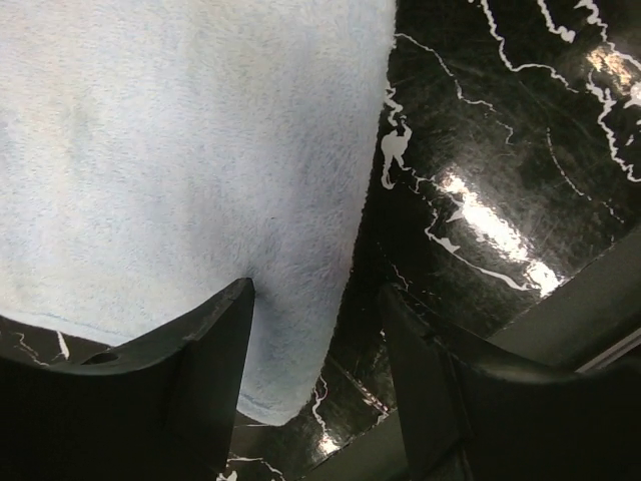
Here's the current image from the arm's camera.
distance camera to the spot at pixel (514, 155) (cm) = 13.5
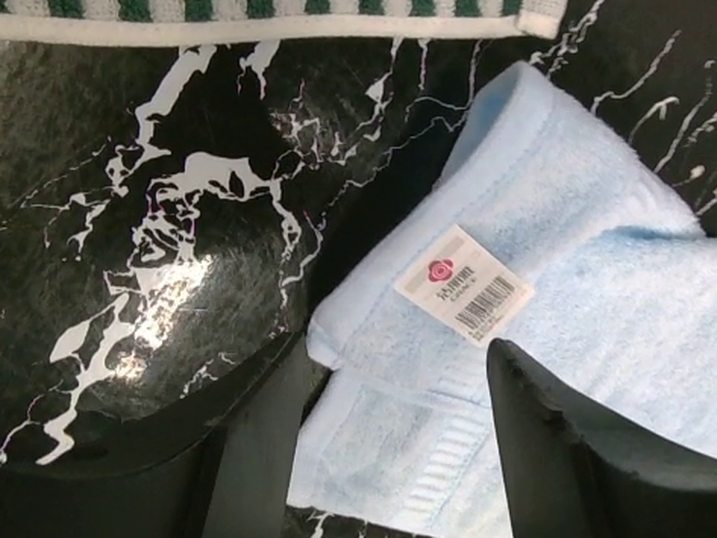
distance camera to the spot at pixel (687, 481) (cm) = 5.8
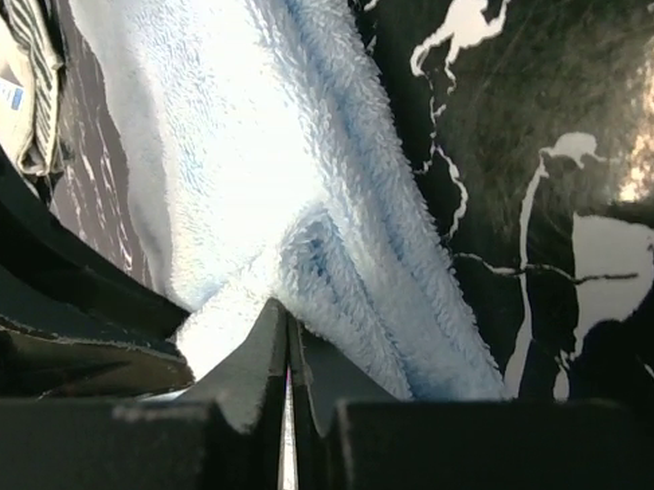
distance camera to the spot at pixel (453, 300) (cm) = 11.0
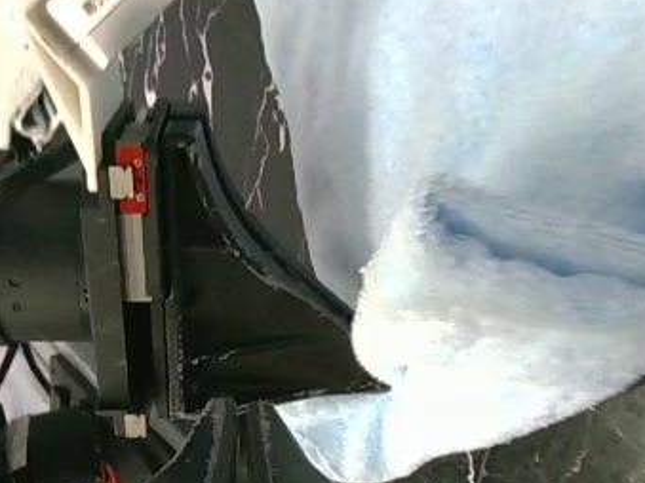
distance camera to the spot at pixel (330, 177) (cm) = 29.0
